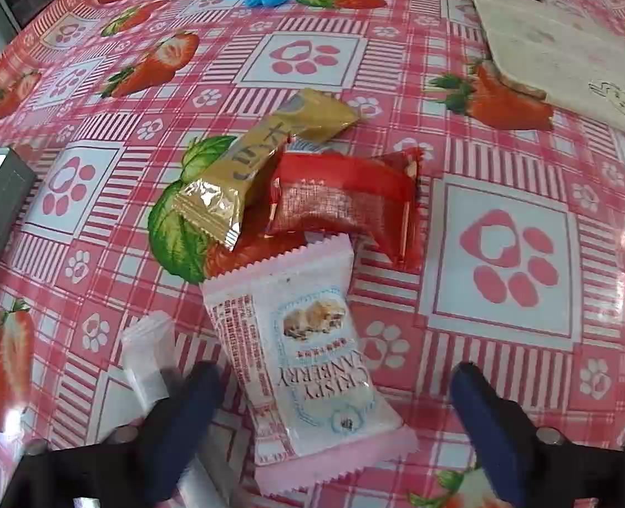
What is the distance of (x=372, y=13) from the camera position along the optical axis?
0.730 feet

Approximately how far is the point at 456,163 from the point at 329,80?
3.58 inches

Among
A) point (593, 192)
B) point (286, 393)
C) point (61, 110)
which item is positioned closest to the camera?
point (286, 393)

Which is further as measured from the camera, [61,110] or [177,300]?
[61,110]

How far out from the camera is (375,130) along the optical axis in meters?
0.16

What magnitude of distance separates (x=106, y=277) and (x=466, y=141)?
19.2cm

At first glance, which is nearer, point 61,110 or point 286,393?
point 286,393

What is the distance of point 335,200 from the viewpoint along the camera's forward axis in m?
0.12

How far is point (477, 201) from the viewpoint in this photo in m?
0.14

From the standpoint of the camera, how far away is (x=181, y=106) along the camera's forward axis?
0.630ft

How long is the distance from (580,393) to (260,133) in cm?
18.1

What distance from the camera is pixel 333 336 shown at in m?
0.10

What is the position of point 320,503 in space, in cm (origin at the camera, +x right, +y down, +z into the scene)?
(0.2, 8.8, 9.8)

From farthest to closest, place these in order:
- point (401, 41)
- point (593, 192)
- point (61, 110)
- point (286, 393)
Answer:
point (61, 110), point (401, 41), point (593, 192), point (286, 393)

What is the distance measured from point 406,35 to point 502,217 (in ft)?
0.52

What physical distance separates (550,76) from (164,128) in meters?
0.25

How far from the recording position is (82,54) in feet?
0.90

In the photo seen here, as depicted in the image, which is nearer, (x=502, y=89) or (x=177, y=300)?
(x=177, y=300)

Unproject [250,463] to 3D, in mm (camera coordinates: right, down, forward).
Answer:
(-24, 76, 107)

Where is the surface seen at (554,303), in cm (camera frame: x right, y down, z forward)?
(10.1, 1.9, 11.7)

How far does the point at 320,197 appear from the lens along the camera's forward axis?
0.388 ft

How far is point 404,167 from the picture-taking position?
0.12 metres

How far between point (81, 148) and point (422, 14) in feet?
0.90
